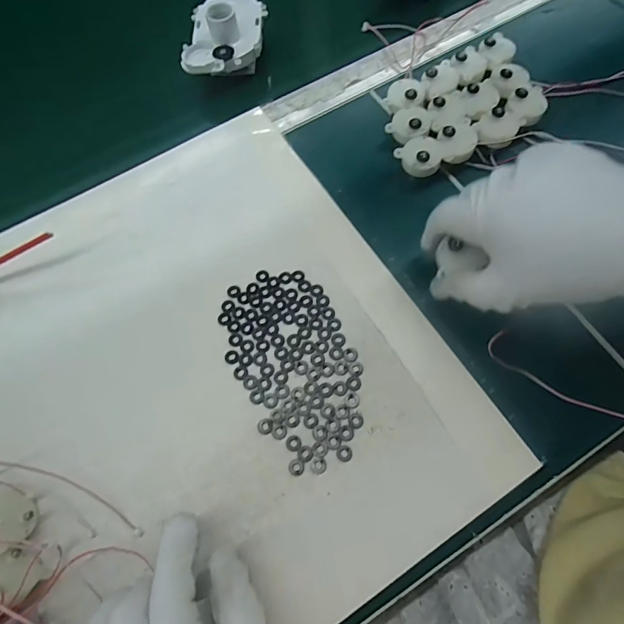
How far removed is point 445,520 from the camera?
26.6 cm

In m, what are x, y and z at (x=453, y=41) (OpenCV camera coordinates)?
(0.143, -0.273, 0.412)

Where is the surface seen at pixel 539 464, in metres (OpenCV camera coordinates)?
(0.149, 0.099, 0.273)

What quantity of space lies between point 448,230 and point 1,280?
350 mm

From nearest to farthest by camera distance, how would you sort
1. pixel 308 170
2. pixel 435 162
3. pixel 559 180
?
pixel 559 180 < pixel 435 162 < pixel 308 170

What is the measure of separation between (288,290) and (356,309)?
0.06 metres

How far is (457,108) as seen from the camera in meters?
0.35

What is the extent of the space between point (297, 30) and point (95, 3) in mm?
368

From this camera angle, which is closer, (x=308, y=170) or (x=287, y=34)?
(x=308, y=170)

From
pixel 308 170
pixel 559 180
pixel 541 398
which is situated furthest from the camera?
pixel 308 170

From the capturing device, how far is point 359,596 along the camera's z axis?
254 mm

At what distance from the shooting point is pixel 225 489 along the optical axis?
28.4cm

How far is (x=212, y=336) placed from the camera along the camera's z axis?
0.32 metres

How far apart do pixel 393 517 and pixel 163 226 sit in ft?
0.93

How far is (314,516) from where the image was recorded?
0.27 m

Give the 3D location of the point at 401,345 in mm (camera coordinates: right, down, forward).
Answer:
(66, 24, 307)

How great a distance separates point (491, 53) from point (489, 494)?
1.199ft

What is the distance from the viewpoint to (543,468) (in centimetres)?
27.2

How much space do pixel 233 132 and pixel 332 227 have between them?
13.9cm

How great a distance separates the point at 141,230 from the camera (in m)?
0.35

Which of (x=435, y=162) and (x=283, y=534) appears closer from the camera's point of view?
(x=283, y=534)

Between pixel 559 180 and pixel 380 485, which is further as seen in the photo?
pixel 380 485

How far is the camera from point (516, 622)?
10.38 inches
